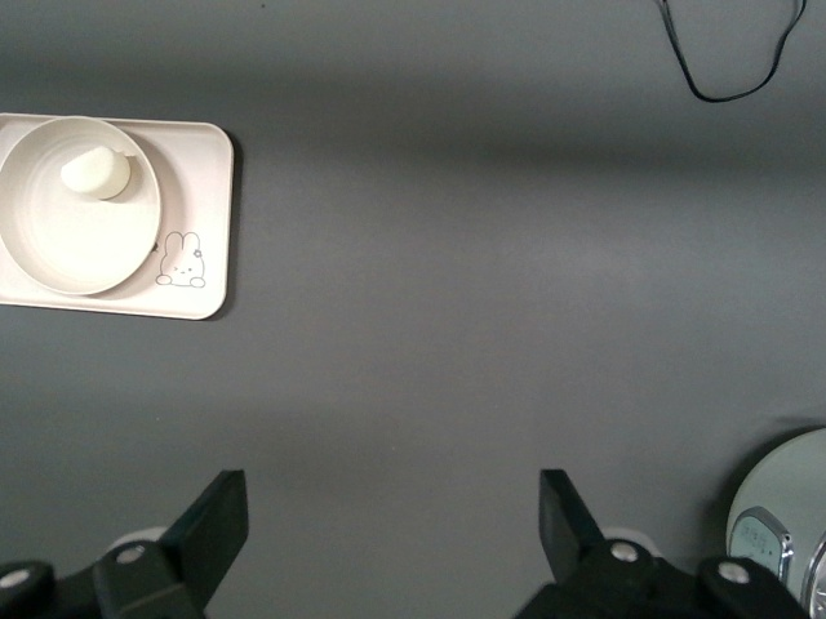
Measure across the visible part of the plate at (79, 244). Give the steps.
Real size ≈ 19.8 cm
Edge pixels: (80, 117), (80, 294)
Apparent size = 294 − 117 = 177 px
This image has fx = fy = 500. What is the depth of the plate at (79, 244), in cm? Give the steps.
Distance = focal length × real size / apparent size = 500 × 19.8 / 177 = 55.9 cm
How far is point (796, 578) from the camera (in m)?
0.42
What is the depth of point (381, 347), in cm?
56.2
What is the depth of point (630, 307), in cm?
53.9
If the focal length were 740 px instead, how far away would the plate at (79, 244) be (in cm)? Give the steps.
Distance = focal length × real size / apparent size = 740 × 19.8 / 177 = 82.8 cm
